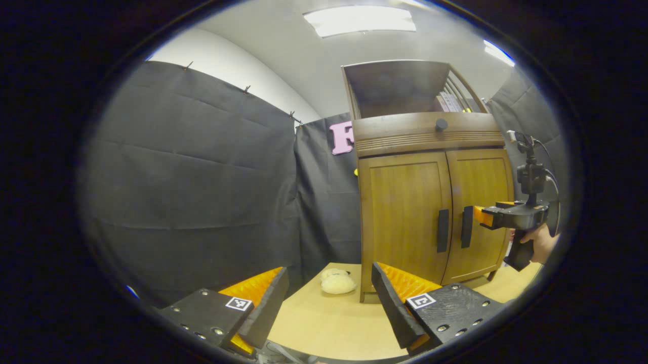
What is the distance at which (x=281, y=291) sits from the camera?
3.89 inches

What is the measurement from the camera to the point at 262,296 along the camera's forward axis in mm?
74

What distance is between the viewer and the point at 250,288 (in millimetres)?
80

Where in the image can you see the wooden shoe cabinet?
(424, 137)

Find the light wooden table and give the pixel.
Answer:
(324,324)
